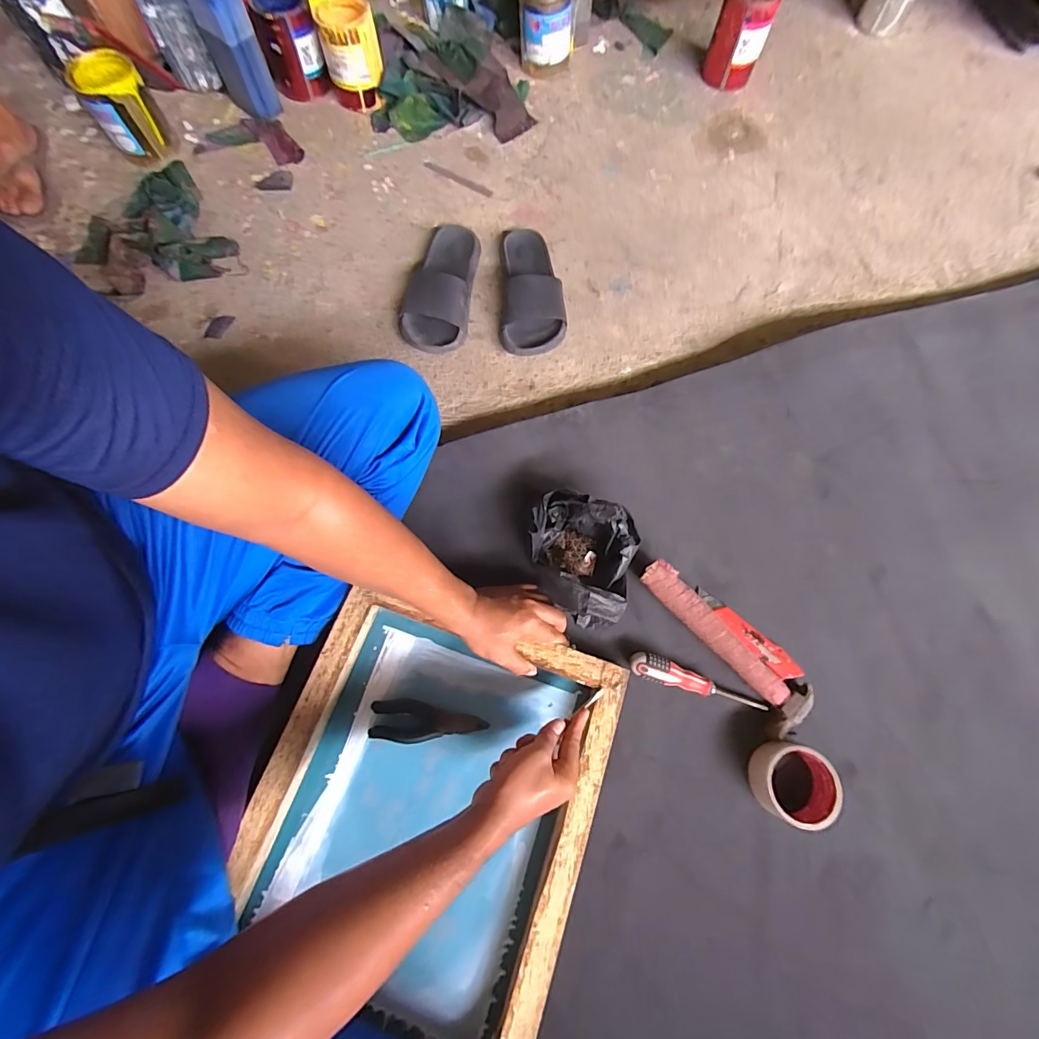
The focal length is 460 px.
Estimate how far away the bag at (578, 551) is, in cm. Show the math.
Edge pixels: (584, 493), (584, 629)
Actual size parallel to the image plane ≈ 18.0 cm
Size in pixels = 629 - 493 = 136 px
Distance from the camera = focal length * actual size / size in pixels = 460 * 18.0 / 136 = 60.9 cm
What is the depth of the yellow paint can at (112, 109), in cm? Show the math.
Edge pixels: (88, 51), (160, 158)
Actual size parallel to the image plane ≈ 23.1 cm
Size in pixels = sqrt((160 - 88)^2 + (158 - 51)^2) = 129 px
Distance from the camera = focal length * actual size / size in pixels = 460 * 23.1 / 129 = 82.4 cm
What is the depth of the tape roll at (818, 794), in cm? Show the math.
Edge pixels: (750, 786), (842, 786)
Actual size parallel to the image plane ≈ 11.1 cm
Size in pixels = 842 - 750 = 92 px
Distance from the camera = focal length * actual size / size in pixels = 460 * 11.1 / 92 = 55.5 cm
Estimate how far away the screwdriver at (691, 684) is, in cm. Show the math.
Edge pixels: (629, 658), (770, 709)
Actual size parallel to the image plane ≈ 19.7 cm
Size in pixels = sqrt((770 - 629)^2 + (709 - 658)^2) = 150 px
Distance from the camera = focal length * actual size / size in pixels = 460 * 19.7 / 150 = 60.4 cm
